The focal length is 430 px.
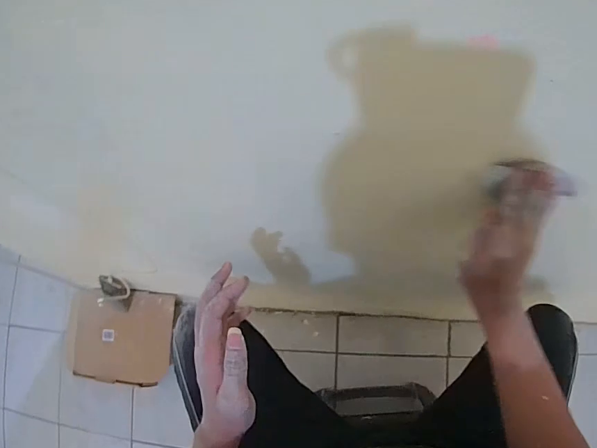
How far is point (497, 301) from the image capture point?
0.41 metres

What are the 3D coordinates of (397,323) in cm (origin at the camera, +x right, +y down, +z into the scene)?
(25.7, 26.0, 108.1)

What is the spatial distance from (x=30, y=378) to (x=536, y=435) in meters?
1.39

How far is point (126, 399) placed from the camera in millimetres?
1071

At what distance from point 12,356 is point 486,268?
4.739 feet

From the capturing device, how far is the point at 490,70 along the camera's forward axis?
257 mm

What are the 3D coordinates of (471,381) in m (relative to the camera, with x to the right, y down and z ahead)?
(0.277, 0.254, 0.621)

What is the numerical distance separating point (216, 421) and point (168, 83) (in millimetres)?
1861

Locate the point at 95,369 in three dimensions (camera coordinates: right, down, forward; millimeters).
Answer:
(-592, 381, 1065)

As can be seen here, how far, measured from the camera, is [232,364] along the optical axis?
370mm

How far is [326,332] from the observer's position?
111.8 centimetres

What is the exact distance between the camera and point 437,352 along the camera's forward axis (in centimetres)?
105.4

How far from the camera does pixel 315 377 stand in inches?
42.51

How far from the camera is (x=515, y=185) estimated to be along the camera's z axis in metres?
0.36

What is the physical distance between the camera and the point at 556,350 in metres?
0.62
